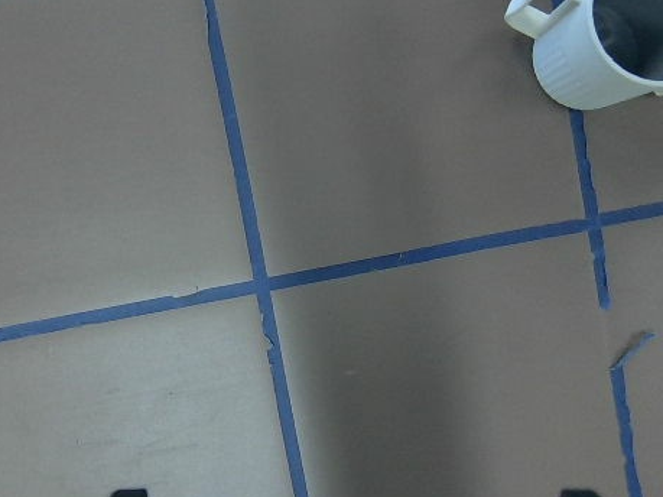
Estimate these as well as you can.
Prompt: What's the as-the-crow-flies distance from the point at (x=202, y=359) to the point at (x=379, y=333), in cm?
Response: 12.9 cm

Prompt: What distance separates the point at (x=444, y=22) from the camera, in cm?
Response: 47.0 cm

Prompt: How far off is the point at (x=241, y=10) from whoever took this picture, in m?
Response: 0.459 m

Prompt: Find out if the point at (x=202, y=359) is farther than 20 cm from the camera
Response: yes

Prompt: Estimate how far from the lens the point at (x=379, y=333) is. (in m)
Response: 0.484 m

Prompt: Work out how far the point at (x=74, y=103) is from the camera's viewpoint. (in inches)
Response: 18.0 in

